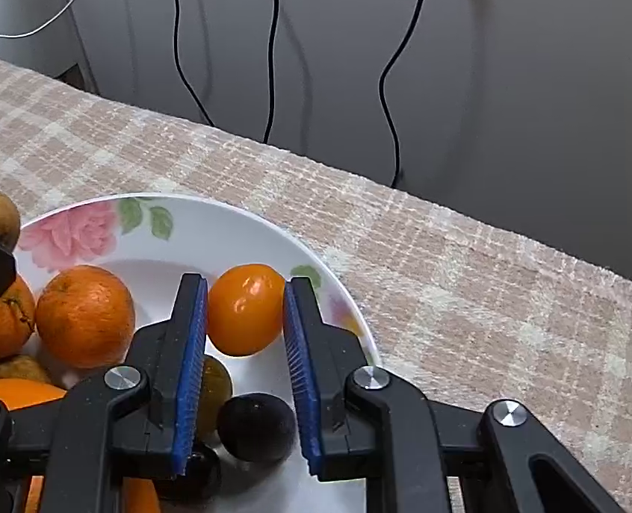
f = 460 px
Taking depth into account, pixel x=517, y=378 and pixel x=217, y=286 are 0.126 metres apart.
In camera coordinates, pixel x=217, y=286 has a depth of 0.124 metres.
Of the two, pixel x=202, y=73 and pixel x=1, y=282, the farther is pixel x=202, y=73.
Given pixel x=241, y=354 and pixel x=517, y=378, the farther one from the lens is pixel x=517, y=378.
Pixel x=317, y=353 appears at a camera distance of 0.094 metres.
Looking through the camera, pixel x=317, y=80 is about 0.404 metres away.
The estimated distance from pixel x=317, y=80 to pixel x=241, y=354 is 0.337 metres.
